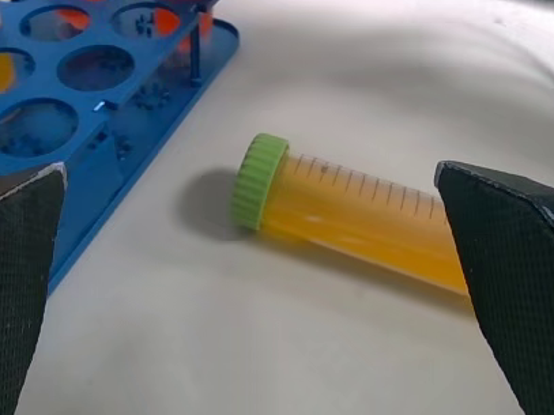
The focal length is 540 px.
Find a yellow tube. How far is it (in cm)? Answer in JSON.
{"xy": [290, 196], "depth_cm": 18.1}
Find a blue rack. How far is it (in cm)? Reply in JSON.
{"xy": [102, 90], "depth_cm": 19.6}
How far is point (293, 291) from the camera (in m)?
0.179
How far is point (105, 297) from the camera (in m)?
0.177
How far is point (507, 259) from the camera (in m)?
0.079
